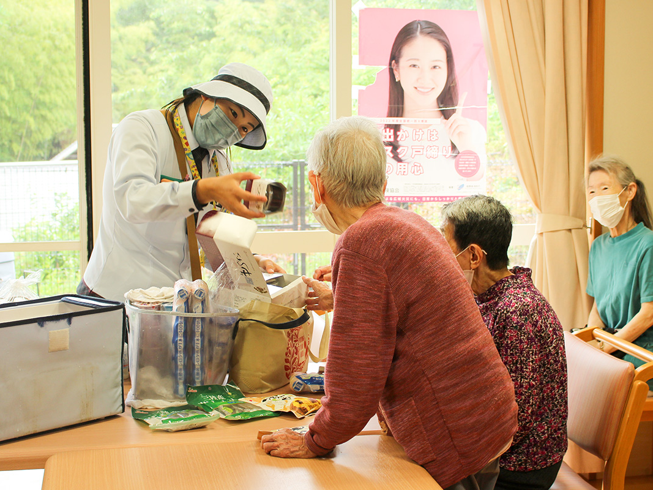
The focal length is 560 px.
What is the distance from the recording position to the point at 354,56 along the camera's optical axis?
10.0ft

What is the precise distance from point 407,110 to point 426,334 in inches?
88.1

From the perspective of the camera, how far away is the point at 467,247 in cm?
160

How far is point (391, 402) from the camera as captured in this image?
44.7 inches

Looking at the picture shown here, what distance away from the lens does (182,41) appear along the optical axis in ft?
9.53

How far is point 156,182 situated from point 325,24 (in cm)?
178

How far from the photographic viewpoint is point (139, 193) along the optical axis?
1.49m

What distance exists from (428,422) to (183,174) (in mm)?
1092

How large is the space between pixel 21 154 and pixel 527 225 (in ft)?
8.99

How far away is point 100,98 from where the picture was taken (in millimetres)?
2816

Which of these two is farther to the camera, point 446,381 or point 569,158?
point 569,158

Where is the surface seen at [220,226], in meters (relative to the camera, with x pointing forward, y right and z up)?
(1.32, -0.25, 0.04)

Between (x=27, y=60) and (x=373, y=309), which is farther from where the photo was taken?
(x=27, y=60)

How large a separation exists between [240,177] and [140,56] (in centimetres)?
184

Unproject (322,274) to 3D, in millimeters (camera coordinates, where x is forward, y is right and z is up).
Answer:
(1679, -11, -88)

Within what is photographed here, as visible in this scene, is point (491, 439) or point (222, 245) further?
point (222, 245)

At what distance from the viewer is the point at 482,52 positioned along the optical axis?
10.3 feet

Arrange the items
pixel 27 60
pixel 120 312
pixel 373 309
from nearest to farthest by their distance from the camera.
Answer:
pixel 373 309 < pixel 120 312 < pixel 27 60

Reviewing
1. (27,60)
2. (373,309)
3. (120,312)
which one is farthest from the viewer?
(27,60)

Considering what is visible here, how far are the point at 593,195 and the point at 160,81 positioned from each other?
2.22m

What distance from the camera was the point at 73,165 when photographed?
9.42 ft

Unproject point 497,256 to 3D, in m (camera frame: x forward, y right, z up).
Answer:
(1.59, 0.48, -0.03)

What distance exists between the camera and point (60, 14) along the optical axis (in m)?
2.77
